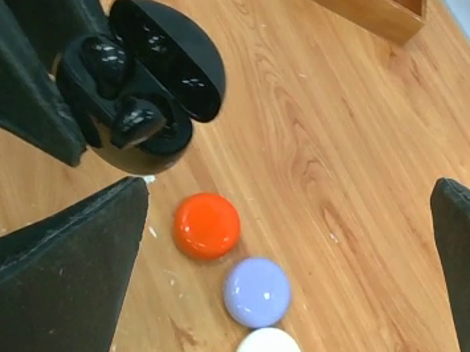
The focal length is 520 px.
Before I do anything, I need to know how wide the black earbud at column 106, row 60 is. Use millimetres. Digits only.
Answer: 12
What's the end-to-end length of the black earbud at column 106, row 60 (millimetres)? Digits only.
Answer: 18
For this image, determine the depth of the black earbud at column 106, row 60. Use millimetres. Digits only.
Answer: 151
